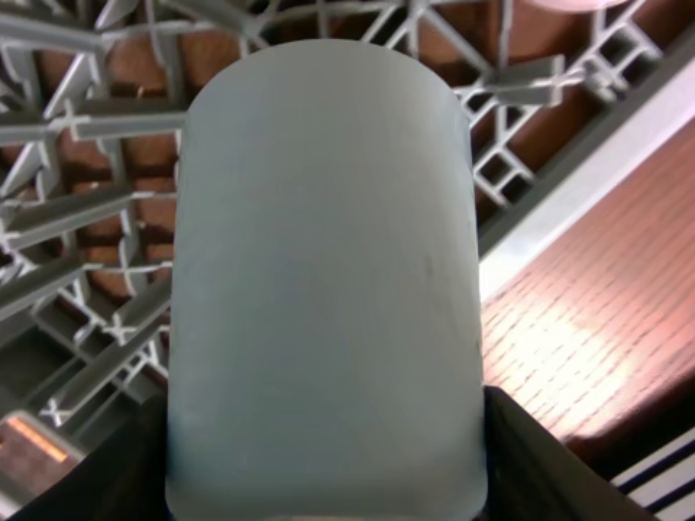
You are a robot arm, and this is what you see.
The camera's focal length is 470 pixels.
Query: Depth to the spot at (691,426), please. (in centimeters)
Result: around 25.2 centimeters
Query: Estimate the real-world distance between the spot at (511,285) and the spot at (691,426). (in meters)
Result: around 0.122 meters
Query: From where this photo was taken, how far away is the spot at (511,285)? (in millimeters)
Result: around 247 millimeters
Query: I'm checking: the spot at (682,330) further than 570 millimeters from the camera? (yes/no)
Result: no
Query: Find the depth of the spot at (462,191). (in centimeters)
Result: around 9.5 centimeters
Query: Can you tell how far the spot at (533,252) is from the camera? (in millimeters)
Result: around 210 millimeters
